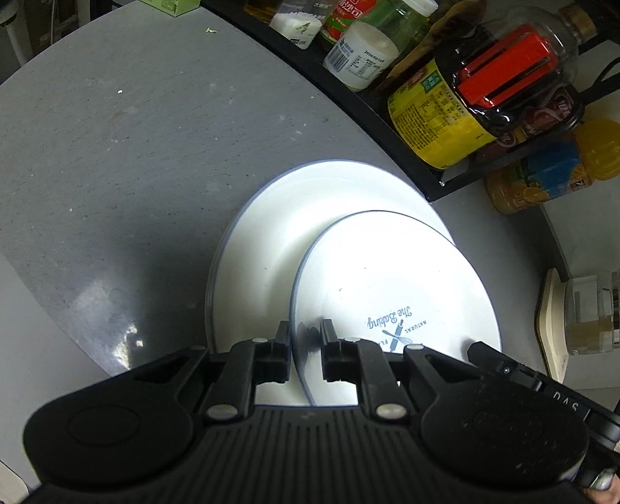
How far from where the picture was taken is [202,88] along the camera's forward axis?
19.6 centimetres

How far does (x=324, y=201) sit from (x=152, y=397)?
0.14 m

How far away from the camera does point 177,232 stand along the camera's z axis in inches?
6.67

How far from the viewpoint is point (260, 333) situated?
137 mm

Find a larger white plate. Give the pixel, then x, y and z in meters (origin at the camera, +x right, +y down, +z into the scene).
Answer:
(267,248), at (-0.021, -0.004, 0.151)

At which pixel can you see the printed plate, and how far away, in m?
(391,287), 0.187 m

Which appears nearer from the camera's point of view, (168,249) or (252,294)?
(252,294)

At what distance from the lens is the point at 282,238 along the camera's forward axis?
0.16 meters

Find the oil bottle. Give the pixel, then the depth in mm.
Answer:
(484,97), 177 mm

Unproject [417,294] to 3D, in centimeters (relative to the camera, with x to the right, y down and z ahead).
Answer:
(7.8, 2.7, 19.4)

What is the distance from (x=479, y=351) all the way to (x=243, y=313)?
0.16 m

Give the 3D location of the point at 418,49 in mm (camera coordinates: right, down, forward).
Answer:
(104, -196, 206)

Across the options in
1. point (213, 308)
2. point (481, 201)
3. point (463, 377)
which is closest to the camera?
point (463, 377)

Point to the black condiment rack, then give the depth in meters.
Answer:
(388, 128), 0.243 meters

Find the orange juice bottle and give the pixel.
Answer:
[550, 178]

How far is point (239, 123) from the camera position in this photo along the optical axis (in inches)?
8.03

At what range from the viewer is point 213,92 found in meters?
0.20

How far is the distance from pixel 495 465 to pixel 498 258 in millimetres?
375

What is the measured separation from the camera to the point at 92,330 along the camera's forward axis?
0.437 feet

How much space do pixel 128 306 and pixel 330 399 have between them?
0.422ft

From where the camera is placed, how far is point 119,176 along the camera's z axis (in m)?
0.16

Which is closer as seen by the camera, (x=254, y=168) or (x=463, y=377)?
(x=463, y=377)
